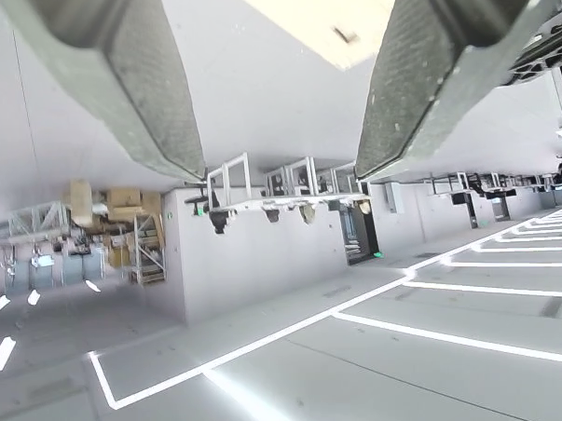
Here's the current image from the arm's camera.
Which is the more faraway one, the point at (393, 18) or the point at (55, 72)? The point at (393, 18)
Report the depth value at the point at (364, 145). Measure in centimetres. About 9.2 centimeters
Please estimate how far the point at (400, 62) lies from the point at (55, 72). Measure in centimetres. About 7.1 centimeters
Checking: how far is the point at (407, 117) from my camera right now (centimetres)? About 6.3 centimeters
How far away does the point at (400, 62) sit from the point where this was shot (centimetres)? About 6.5 centimeters
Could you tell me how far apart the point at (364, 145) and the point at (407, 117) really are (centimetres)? About 2.9 centimeters
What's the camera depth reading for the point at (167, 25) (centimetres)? About 7.1 centimeters
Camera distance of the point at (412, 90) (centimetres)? About 6.0 centimeters
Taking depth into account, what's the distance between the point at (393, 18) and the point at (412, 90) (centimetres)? About 2.4 centimeters
